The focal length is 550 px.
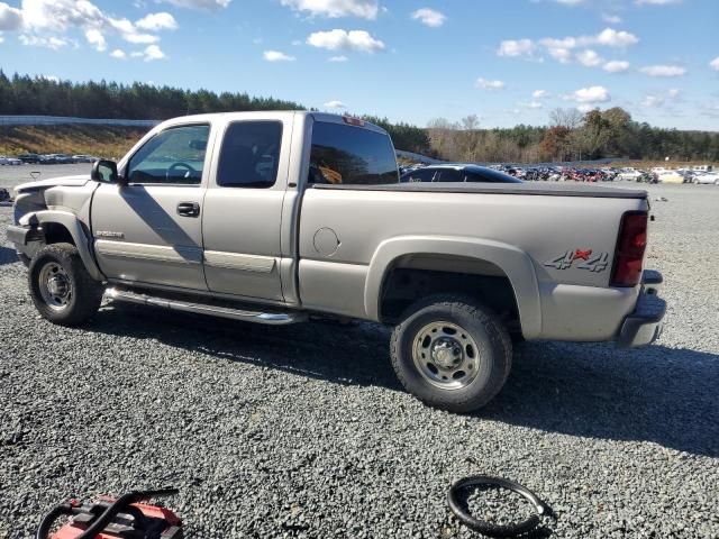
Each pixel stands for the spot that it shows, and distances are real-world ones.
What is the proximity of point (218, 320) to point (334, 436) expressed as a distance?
107 inches

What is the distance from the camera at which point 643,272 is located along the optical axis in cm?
360

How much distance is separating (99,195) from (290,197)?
2.04m

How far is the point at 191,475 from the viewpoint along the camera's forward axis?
2.90 metres

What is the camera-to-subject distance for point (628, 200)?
3.20 metres

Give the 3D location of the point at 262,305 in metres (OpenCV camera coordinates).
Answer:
(-0.80, 0.30, 4.52)

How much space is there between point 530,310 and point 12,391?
3598 mm

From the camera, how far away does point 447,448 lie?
3275mm

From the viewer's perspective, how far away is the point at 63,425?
341cm

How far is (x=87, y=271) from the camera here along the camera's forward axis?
5.13 metres

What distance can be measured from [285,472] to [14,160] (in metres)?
50.9

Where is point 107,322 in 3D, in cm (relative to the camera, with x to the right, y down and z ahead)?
(-252, 53, 546)

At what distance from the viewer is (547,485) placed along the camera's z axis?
115 inches

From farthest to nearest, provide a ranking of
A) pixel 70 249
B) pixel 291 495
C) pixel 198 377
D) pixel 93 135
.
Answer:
1. pixel 93 135
2. pixel 70 249
3. pixel 198 377
4. pixel 291 495

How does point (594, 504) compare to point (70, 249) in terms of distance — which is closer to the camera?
point (594, 504)

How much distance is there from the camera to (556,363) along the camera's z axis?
4742 mm

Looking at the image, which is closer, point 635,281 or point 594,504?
point 594,504

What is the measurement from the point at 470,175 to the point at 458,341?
9663 millimetres

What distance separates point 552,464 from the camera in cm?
313

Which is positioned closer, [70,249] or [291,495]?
[291,495]

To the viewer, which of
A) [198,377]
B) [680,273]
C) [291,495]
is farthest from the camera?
[680,273]

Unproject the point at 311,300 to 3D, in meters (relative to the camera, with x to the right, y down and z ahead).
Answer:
(-0.36, 0.23, 4.13)

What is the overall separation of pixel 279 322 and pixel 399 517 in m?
1.87
